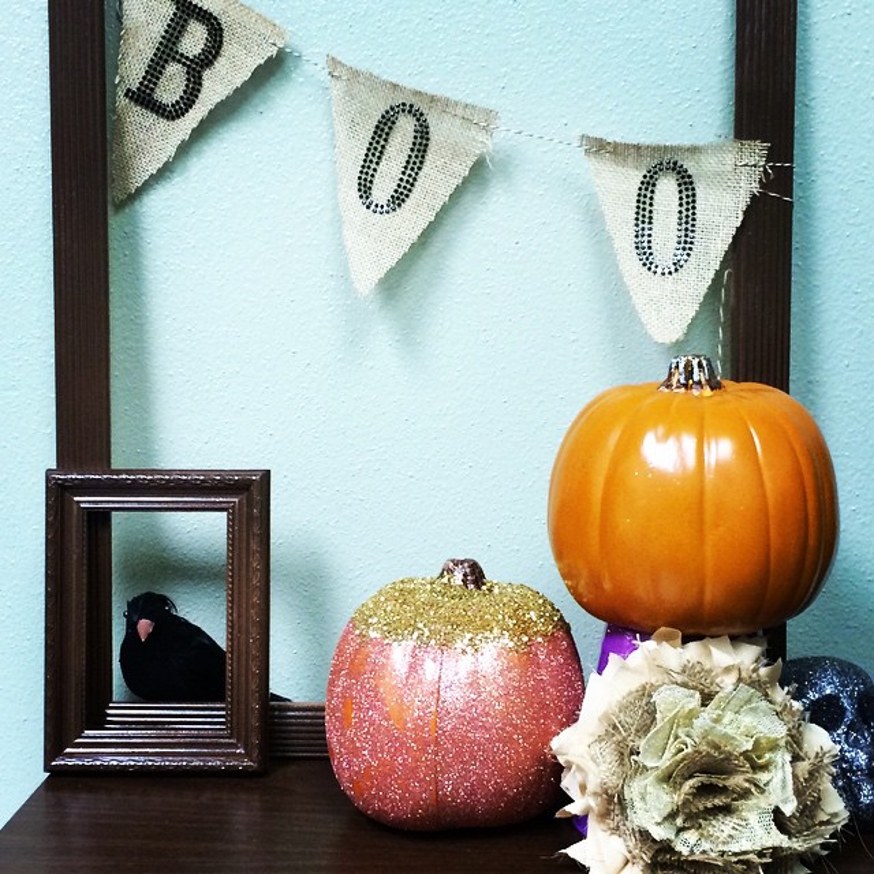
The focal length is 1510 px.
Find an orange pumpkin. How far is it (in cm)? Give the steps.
Position in the image: (693, 505)
Endpoints: (551, 500), (835, 508)
Apparent size = sqrt((835 - 551)**2 + (508 - 500)**2) = 284 px
Actual size ~ 21.7 cm
Distance = focal length * actual size / apparent size = 1510 * 21.7 / 284 = 115.4 cm
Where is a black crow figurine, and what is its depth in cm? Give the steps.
Position in the image: (168, 654)
Endpoints: (126, 611), (213, 699)
Apparent size = sqrt((213 - 126)**2 + (699 - 611)**2) = 124 px
Actual size ~ 11.0 cm
Distance = focal length * actual size / apparent size = 1510 * 11.0 / 124 = 134.0 cm
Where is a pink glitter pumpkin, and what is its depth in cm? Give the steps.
Position in the image: (451, 702)
Endpoints: (388, 822), (511, 585)
Apparent size = sqrt((511 - 388)**2 + (822 - 585)**2) = 267 px
Actual size ~ 20.9 cm
Distance = focal length * actual size / apparent size = 1510 * 20.9 / 267 = 118.2 cm
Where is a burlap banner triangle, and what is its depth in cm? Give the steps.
Position in the image: (396, 164)
Endpoints: (369, 290), (413, 90)
Apparent size = sqrt((413 - 369)**2 + (290 - 90)**2) = 205 px
Actual size ~ 18.0 cm
Distance = focal length * actual size / apparent size = 1510 * 18.0 / 205 = 132.6 cm
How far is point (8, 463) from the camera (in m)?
1.39
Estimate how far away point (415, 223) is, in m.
1.33
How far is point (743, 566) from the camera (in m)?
1.14
